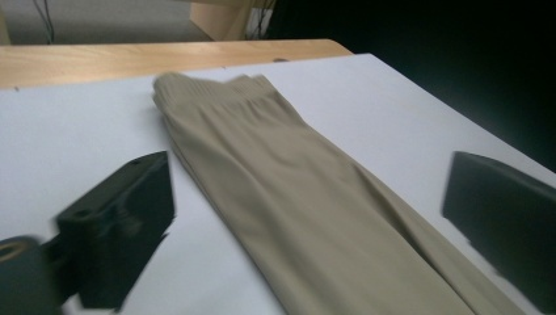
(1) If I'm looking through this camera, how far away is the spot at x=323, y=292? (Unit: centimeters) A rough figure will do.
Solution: Roughly 19 cm.
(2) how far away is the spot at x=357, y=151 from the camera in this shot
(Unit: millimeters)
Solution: Roughly 323 mm.
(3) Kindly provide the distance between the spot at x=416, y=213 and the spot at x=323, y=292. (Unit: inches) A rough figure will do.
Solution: Roughly 6 in.
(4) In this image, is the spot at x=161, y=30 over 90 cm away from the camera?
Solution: Yes.
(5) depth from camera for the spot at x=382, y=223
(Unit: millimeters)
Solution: Roughly 246 mm.
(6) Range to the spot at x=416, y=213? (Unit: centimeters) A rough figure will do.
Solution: Roughly 28 cm.
